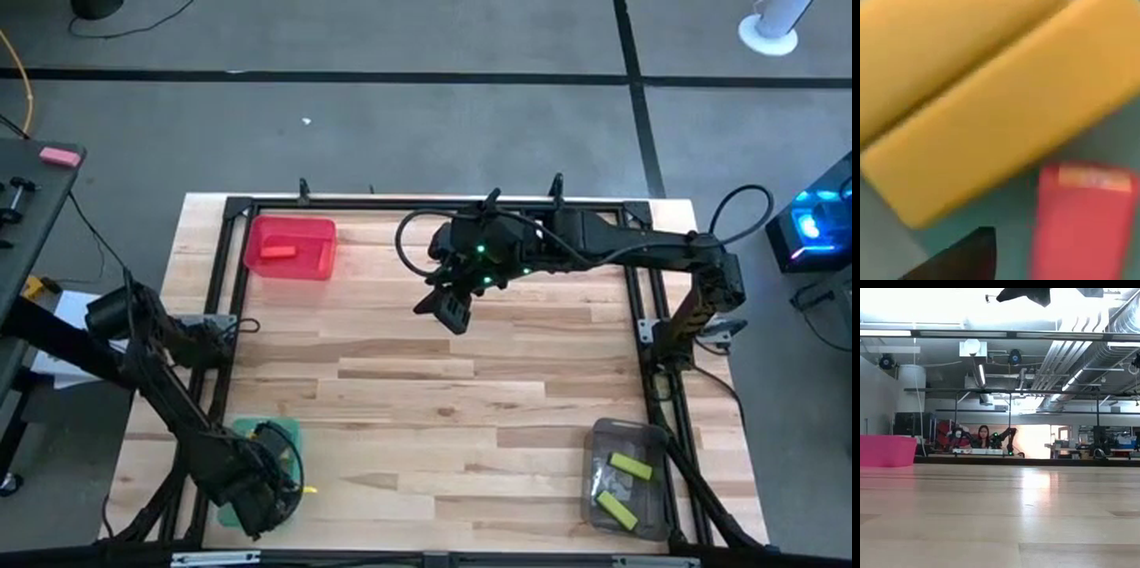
Q: What's the camera depth reading for the spot at pixel (1116, 156)? Reply in plain English.
A: It's about 11.4 cm away.
Q: Can you measure the spot at pixel (1082, 155) to the spot at pixel (1135, 111)? Reply in plain English.
A: Just about 1.9 cm.
Q: Depth of the spot at pixel (1082, 155) from the viewer? Reply in plain English.
A: Maybe 11.5 cm.
Q: What's the depth to the spot at pixel (1135, 111)? Reply in plain English.
A: Approximately 10.9 cm.
Q: Of the spot at pixel (1081, 87) and the spot at pixel (938, 231), is the latter farther from the camera? Write 1 for yes and 0 for no.
A: 1
